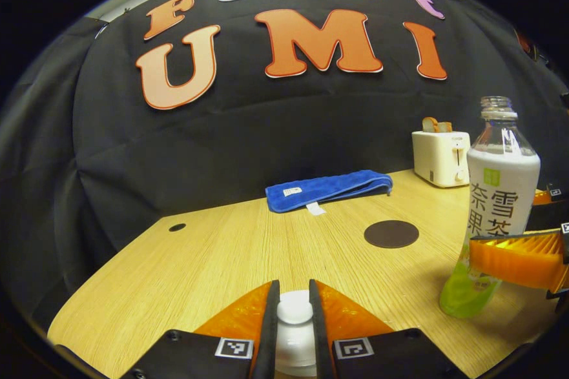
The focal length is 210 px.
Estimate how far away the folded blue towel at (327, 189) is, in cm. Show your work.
Physical size ≈ 36.0 cm
Edges: (267, 200), (392, 178)
Apparent size = sqrt((392 - 267)^2 + (200 - 178)^2) = 127 px
Depth = focal length * physical size / apparent size = 210 * 36.0 / 127 = 59.5 cm
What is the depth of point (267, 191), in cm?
66.1
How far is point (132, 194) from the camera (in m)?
0.588
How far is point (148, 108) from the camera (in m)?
0.502
